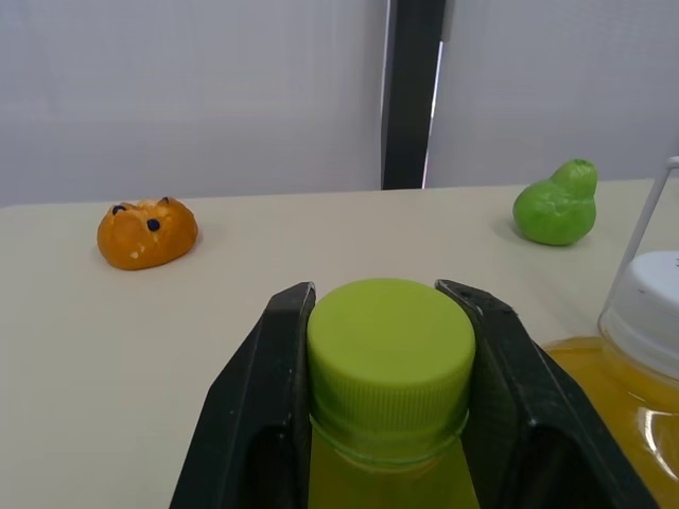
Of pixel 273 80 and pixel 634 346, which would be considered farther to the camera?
pixel 273 80

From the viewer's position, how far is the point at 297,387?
0.206ft

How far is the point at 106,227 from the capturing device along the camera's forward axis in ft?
1.182

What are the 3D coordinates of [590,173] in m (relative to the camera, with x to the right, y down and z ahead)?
(0.229, -0.074, 0.377)

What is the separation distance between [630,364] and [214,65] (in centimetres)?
60.6

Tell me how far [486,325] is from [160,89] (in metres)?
0.614

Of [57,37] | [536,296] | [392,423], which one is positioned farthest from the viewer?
[57,37]

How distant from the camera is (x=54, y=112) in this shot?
1.820 feet

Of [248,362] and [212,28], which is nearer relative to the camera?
[248,362]

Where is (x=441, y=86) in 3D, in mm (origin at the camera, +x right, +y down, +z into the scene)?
(153, -252, 621)

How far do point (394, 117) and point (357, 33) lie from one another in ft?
0.415

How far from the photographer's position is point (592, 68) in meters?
0.638

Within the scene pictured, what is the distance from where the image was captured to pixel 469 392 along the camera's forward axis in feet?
0.240

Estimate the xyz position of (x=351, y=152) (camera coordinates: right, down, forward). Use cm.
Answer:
(1.9, -16.3, 66.5)

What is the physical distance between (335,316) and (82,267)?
382mm

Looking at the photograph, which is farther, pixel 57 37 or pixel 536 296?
pixel 57 37

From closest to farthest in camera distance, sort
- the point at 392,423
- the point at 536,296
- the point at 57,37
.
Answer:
the point at 392,423
the point at 536,296
the point at 57,37

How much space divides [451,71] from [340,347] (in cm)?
63.6

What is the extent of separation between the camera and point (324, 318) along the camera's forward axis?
0.079 metres

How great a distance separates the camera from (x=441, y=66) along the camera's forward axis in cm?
60.6

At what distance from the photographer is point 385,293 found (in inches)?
3.36

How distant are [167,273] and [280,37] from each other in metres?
0.381

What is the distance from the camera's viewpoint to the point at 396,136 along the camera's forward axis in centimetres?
62.5
